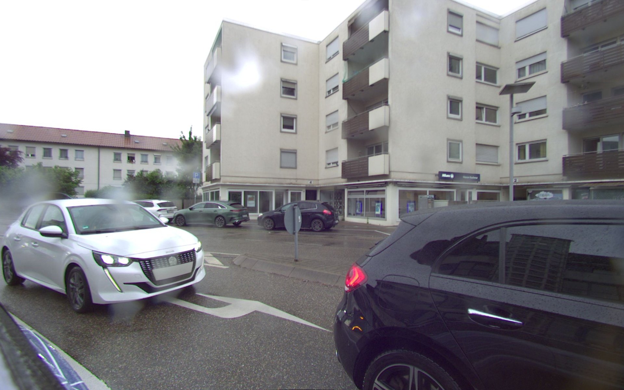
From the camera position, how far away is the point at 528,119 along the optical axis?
853 inches

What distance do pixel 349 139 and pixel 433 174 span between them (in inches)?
246

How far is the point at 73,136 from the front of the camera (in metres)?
50.6

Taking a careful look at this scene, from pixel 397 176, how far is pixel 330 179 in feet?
23.5

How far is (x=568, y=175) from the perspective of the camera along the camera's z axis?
19479 millimetres

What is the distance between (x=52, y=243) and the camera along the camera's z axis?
4473mm

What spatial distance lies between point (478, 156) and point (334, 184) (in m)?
10.2

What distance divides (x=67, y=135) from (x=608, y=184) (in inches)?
2477

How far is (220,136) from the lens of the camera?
934 inches

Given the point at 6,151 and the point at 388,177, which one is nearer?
the point at 388,177

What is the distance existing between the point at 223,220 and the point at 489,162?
1851 cm

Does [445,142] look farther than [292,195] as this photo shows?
No

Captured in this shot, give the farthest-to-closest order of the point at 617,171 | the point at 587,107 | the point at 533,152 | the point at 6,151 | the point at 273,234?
the point at 6,151 → the point at 533,152 → the point at 587,107 → the point at 617,171 → the point at 273,234

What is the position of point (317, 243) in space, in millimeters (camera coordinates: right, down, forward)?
(357, 1689, 11319)

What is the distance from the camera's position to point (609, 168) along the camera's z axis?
57.3 ft

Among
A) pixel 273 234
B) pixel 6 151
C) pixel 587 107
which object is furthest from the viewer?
pixel 6 151

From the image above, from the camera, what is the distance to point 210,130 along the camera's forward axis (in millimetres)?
27893

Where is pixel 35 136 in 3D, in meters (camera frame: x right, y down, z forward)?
(-39.75, -8.20, 47.47)

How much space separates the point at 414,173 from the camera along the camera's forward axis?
19.7 metres

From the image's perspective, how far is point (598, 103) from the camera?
1787 centimetres

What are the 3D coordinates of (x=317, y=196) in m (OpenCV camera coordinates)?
(0.82, 0.18, 27.14)

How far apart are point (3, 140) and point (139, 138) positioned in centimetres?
1721

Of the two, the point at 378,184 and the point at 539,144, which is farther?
the point at 539,144
